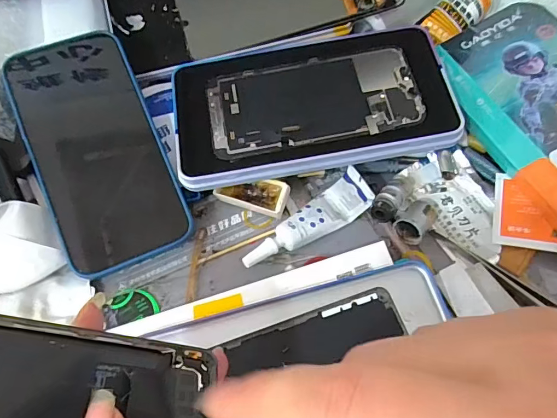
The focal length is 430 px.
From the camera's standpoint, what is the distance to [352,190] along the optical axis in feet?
0.975

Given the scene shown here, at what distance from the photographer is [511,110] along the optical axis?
0.934 ft

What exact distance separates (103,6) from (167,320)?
0.802 feet

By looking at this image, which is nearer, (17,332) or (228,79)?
(17,332)

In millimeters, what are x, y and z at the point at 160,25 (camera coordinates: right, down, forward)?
(-93, -144, 335)

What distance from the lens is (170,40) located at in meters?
0.333

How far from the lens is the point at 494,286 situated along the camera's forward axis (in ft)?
0.831

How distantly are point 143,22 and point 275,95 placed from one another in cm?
12.8

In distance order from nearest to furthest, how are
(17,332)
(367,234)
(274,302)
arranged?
1. (17,332)
2. (274,302)
3. (367,234)

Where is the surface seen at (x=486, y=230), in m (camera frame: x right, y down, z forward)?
(0.136, 0.014, 0.278)

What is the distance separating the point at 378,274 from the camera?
262 mm

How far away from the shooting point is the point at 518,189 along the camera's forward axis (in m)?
0.278

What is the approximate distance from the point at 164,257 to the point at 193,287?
31mm

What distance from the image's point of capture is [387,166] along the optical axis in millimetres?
300

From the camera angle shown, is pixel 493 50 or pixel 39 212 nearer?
pixel 39 212

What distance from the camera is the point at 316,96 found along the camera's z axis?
298mm

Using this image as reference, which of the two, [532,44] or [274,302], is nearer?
[274,302]

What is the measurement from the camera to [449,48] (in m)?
0.314

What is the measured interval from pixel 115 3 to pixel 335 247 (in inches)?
9.97

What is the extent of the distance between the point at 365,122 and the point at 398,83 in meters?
0.040

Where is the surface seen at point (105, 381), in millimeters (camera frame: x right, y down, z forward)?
(-72, 71, 176)

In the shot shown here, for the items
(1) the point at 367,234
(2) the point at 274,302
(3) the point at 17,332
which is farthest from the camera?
(1) the point at 367,234

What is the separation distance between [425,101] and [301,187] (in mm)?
102
